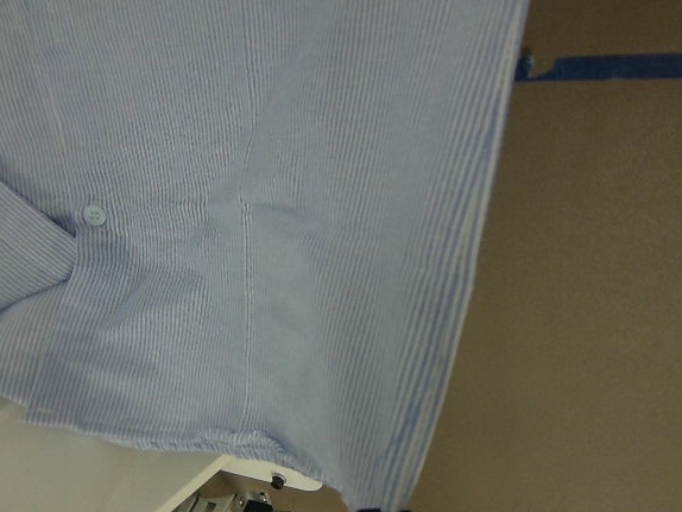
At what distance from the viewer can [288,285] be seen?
22.9cm

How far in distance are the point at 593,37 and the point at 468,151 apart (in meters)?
0.093

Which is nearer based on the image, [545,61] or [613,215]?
[545,61]

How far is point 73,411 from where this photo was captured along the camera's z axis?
25.7cm

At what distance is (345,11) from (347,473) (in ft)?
0.527

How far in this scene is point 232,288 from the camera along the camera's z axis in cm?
25.5

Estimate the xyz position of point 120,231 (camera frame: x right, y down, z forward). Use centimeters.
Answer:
(-10.8, -1.2, 26.7)

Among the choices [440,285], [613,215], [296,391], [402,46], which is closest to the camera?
[440,285]

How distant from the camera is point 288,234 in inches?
9.08

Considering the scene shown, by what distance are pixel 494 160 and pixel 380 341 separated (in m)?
0.069

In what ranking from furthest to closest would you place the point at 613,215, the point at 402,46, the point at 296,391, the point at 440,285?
the point at 613,215 → the point at 296,391 → the point at 402,46 → the point at 440,285

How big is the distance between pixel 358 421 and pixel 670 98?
0.181m

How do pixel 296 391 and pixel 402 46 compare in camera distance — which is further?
pixel 296 391

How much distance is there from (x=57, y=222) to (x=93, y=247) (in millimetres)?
23

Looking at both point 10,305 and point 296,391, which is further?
point 10,305

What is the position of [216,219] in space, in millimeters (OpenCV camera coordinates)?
(-58, -17, 257)

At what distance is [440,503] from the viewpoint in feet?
1.396

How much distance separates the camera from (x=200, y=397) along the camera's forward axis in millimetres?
258

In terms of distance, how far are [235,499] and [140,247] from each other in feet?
1.137

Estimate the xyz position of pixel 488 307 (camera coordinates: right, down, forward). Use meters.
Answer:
(0.083, 0.029, 0.309)

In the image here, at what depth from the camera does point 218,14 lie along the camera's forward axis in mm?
231

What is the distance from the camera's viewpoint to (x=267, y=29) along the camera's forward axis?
0.749 feet

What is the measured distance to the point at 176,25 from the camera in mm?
236
